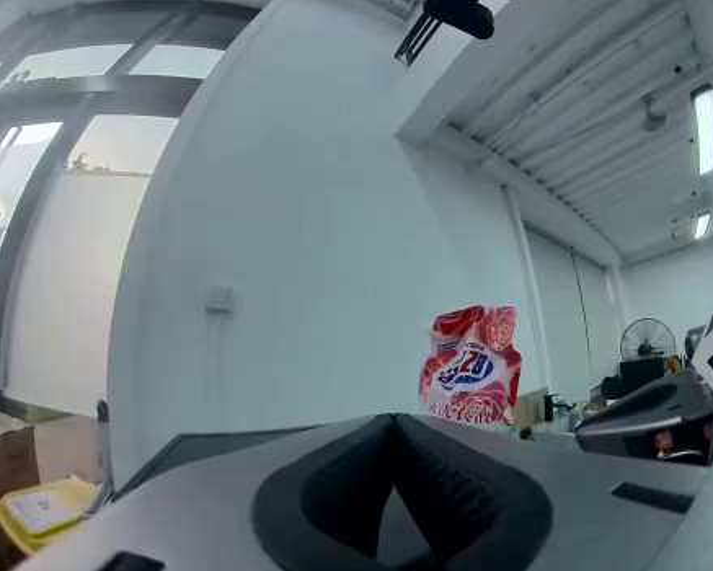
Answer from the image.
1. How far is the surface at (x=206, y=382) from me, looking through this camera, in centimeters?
The surface at (x=206, y=382) appears at a camera distance of 75.3 centimeters.
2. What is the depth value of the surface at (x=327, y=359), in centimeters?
From where the picture was taken, the surface at (x=327, y=359) is about 93.8 centimeters away.
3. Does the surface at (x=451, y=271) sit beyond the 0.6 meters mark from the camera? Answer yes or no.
Yes
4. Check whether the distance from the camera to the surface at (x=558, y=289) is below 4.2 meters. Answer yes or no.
Yes
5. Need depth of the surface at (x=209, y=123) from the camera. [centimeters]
The surface at (x=209, y=123) appears at a camera distance of 100.2 centimeters.
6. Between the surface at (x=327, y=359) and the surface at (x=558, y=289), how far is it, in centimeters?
The 3D distance between the surface at (x=558, y=289) and the surface at (x=327, y=359) comes to 280.7 centimeters.
